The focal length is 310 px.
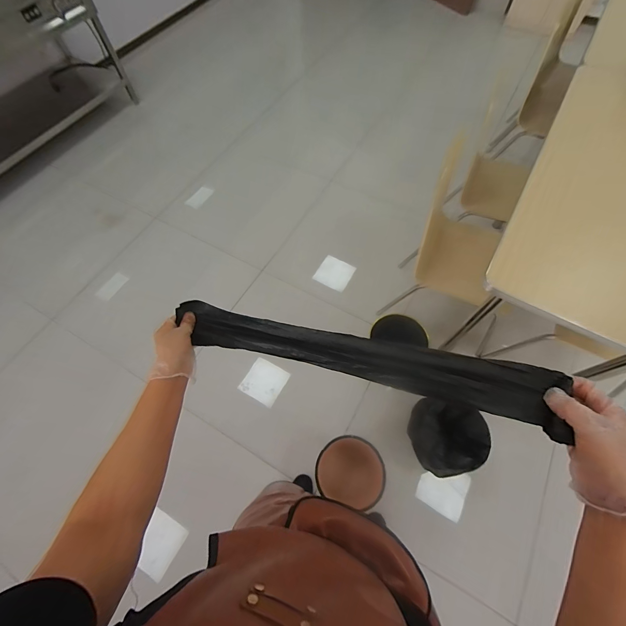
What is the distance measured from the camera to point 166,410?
462 mm

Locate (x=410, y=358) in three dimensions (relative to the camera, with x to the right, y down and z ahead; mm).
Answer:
(130, 61, 421)

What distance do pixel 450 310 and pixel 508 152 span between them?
0.957 metres

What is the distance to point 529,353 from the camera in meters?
1.532

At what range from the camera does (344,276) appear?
1.732 m

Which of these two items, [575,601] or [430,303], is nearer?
[575,601]

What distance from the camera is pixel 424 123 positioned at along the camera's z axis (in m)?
1.952

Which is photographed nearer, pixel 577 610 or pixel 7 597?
pixel 7 597

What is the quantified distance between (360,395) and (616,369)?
845 mm

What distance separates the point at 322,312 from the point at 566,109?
3.692ft

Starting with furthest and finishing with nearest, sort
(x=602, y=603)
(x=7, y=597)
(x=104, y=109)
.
1. (x=104, y=109)
2. (x=602, y=603)
3. (x=7, y=597)

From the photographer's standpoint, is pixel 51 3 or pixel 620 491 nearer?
pixel 620 491

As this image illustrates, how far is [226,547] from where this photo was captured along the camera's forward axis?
14.44 inches

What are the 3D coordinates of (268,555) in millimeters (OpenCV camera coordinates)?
(-49, 265, 343)

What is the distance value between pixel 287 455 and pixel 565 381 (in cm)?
118.6

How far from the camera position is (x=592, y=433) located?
0.319 metres

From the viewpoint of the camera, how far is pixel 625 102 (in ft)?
3.557

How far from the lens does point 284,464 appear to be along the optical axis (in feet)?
4.331

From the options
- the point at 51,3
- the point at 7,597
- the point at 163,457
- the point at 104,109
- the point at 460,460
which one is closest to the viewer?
the point at 7,597

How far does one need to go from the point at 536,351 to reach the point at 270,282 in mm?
1337

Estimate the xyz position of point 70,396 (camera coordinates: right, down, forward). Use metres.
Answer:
(-1.256, 0.430, 1.630)

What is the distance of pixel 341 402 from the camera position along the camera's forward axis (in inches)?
55.05

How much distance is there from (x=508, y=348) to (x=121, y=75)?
2544mm
